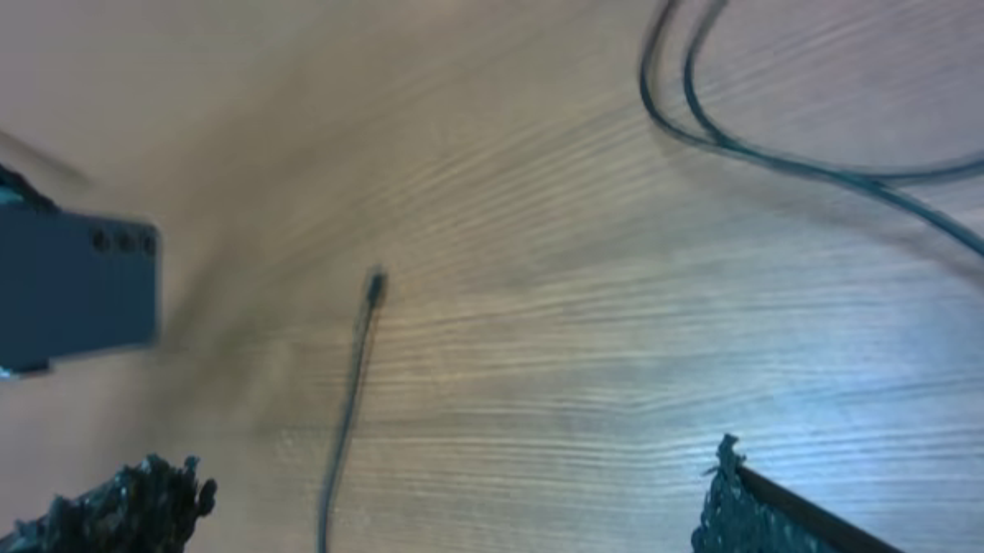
> Looking at the image, is the phone situated on the gripper's left or right?
left
